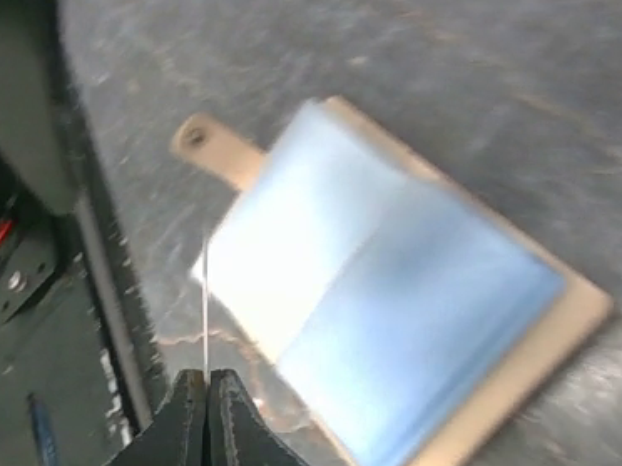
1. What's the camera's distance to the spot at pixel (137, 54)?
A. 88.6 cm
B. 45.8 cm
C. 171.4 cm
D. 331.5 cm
B.
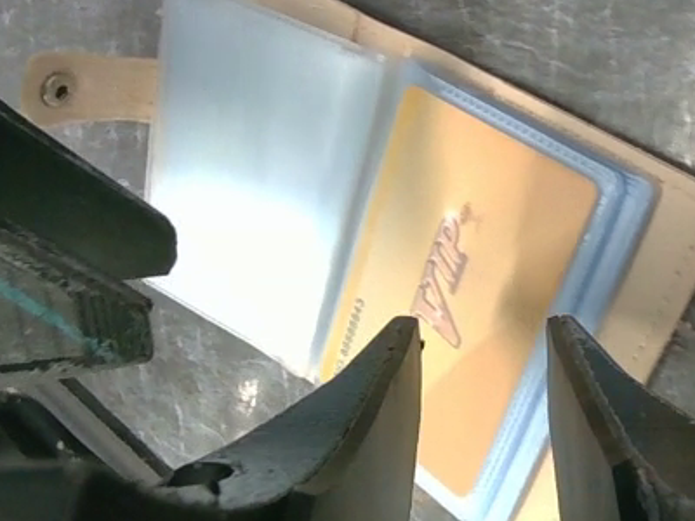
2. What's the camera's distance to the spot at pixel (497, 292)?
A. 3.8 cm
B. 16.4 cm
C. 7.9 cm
B.
